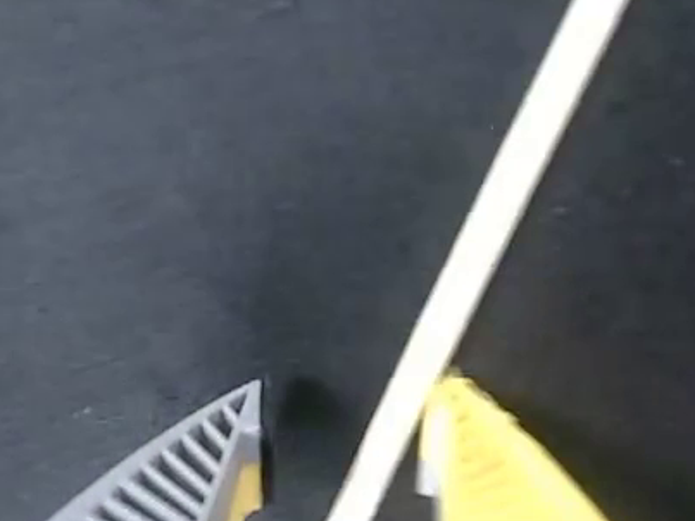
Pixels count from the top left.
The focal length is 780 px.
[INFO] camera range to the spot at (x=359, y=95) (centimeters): 13.5
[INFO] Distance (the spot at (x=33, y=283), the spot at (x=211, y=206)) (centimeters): 3.8
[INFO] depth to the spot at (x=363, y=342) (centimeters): 14.2
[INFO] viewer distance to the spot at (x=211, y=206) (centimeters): 14.1
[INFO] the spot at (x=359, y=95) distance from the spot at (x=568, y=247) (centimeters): 4.3
